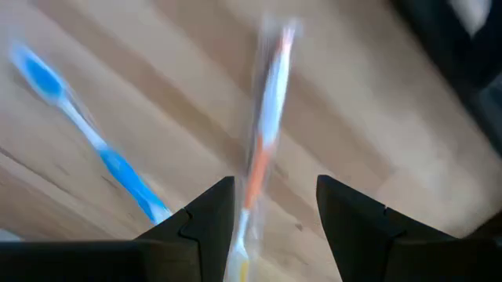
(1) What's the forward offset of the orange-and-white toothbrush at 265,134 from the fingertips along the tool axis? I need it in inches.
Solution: ~2.6 inches
